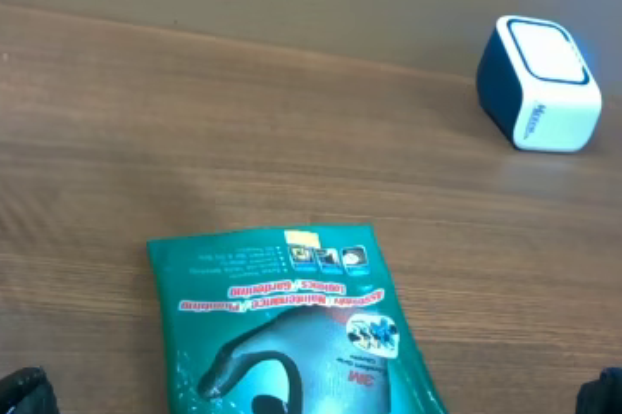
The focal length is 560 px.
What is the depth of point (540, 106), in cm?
50.6
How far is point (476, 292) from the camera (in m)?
0.364
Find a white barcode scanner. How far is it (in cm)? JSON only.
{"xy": [534, 83], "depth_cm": 50.7}
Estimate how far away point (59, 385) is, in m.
0.255
